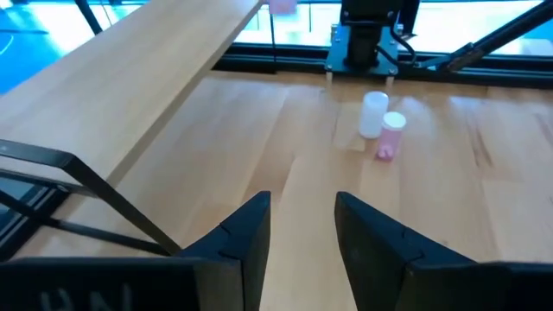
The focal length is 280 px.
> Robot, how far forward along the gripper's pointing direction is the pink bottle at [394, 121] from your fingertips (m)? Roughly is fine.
0.23 metres
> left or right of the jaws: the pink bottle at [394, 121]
Right
